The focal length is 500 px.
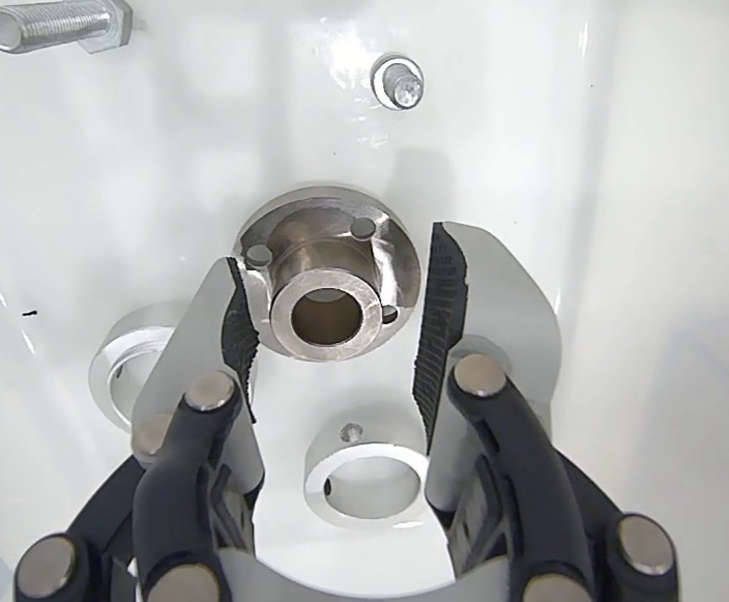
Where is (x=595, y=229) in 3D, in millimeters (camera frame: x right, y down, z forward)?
(70, -22, 150)

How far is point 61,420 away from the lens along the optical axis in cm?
18.0

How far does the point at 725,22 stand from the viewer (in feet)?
0.391

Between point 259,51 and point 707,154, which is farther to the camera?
point 707,154

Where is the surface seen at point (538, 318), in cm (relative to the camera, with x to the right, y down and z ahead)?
(3.4, 0.4, 9.9)

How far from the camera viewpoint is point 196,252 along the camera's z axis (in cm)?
14.7

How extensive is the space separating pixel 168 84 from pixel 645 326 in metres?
0.169

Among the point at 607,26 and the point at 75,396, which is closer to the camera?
the point at 607,26

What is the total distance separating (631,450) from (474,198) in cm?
13.7

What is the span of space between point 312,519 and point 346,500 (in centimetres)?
2.9

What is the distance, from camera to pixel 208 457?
0.079 meters

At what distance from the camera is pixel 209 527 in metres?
0.069

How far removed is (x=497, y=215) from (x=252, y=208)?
7.1 centimetres

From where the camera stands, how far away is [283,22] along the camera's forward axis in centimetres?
11.5

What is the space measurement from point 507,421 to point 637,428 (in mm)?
148

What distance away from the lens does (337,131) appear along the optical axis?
0.425ft

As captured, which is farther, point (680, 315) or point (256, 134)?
point (680, 315)

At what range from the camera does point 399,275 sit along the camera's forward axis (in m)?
0.138

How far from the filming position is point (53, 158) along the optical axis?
0.428 feet

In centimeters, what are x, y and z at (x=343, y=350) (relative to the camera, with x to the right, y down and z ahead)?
(-0.7, 1.4, 13.9)

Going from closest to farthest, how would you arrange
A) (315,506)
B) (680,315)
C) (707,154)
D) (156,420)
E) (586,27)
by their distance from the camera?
(156,420)
(586,27)
(707,154)
(680,315)
(315,506)

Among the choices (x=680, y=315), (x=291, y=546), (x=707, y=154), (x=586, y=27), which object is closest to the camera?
(x=586, y=27)

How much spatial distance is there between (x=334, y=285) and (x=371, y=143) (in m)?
0.040
